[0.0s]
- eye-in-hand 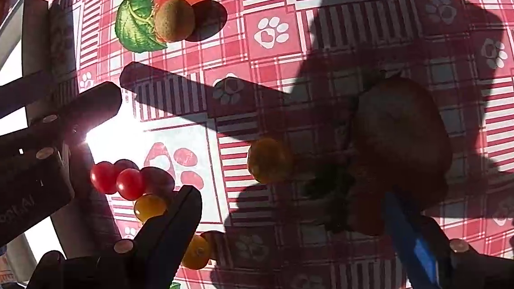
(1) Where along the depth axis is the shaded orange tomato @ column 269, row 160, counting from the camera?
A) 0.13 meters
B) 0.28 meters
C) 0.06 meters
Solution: A) 0.13 meters
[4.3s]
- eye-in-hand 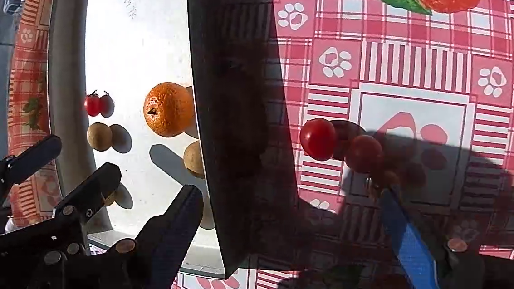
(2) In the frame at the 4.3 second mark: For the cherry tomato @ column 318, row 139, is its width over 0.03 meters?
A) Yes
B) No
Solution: B) No
